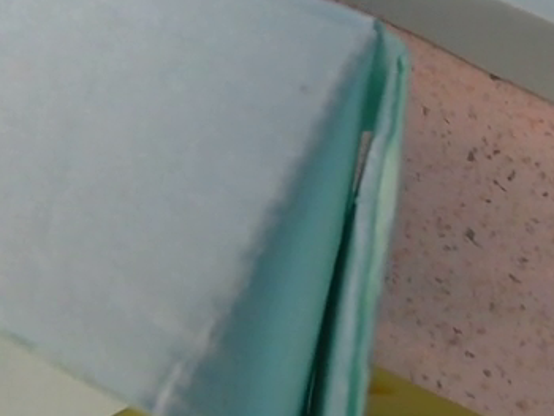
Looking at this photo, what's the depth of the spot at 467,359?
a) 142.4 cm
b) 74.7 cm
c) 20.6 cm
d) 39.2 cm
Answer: c) 20.6 cm
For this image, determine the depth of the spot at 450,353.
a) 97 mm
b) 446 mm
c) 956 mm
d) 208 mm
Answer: d) 208 mm
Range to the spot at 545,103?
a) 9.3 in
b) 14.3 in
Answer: a) 9.3 in
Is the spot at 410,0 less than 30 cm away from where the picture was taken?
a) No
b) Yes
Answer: b) Yes
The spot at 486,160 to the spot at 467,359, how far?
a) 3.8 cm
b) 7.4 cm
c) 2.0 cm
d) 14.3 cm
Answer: b) 7.4 cm
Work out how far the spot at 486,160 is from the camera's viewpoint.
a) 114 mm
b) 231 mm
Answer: b) 231 mm
